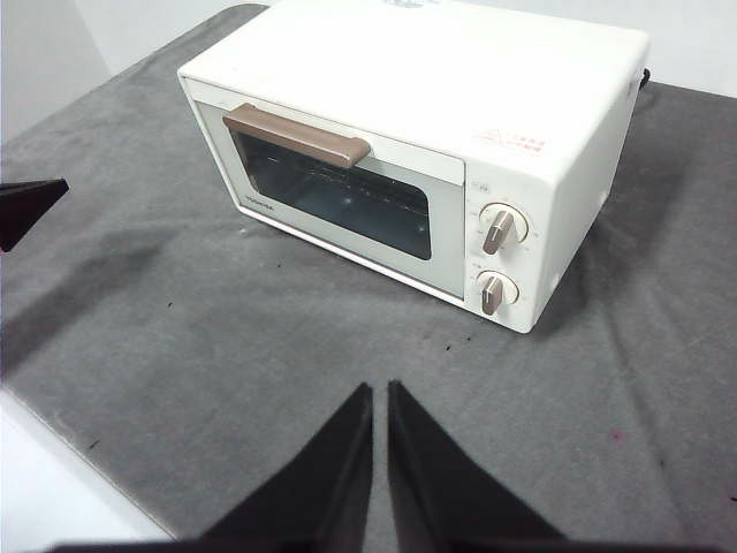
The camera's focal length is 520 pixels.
### Which one's nearer, the spot at pixel x=644, y=320 or the spot at pixel x=66, y=201?
The spot at pixel x=644, y=320.

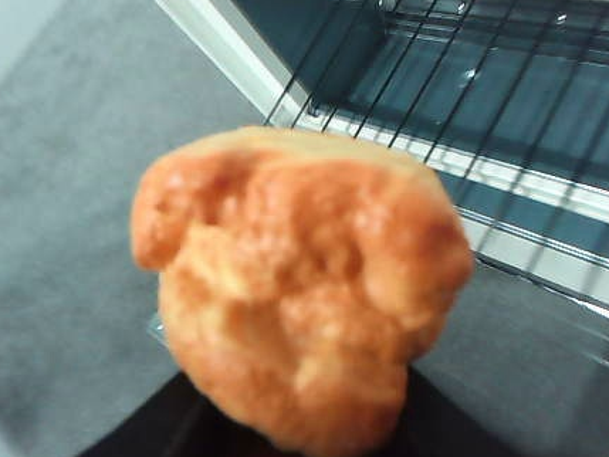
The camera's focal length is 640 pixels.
### Which one's nearer, the spot at pixel x=117, y=109 or the spot at pixel x=571, y=348?
The spot at pixel x=571, y=348.

